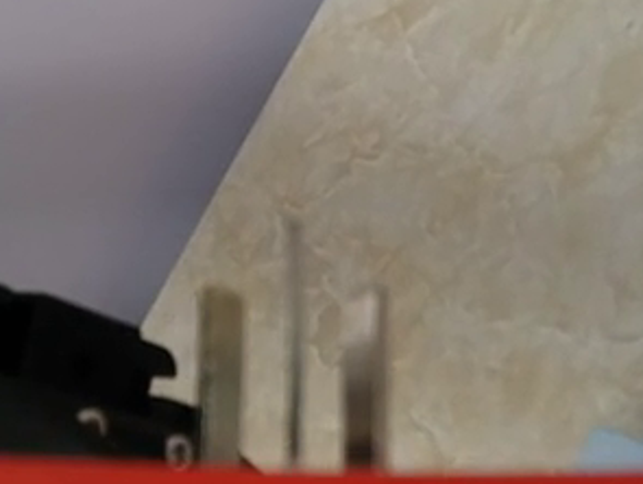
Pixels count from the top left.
The distance from the camera to the point at <408, 358> is fifty-two centimetres.
The depth at the point at <73, 360> is nineteen centimetres.
The z-distance from the camera to the point at <413, 352> is fifty-two centimetres.
The distance separating the point at <408, 22> and the point at <301, 59> is roughly ten centimetres.
Looking at the point at <408, 22> and the point at <404, 365>, the one further back is the point at <408, 22>.
The point at <487, 321> sits forty-nine centimetres from the camera.
The picture puts the point at <301, 59> at a depth of seventy-one centimetres.
The distance separating the point at <408, 358> and the point at <73, 360> is roughly thirty-three centimetres.
